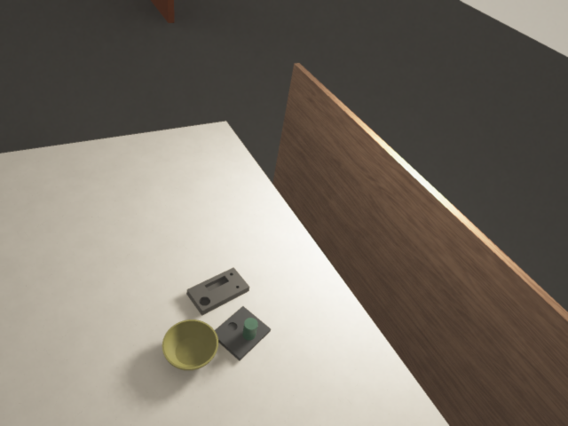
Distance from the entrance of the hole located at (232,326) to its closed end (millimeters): 4
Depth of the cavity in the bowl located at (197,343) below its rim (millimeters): 29
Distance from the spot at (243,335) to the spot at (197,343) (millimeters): 89
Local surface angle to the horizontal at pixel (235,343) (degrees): 0
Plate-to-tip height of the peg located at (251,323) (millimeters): 39
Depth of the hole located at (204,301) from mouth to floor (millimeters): 12
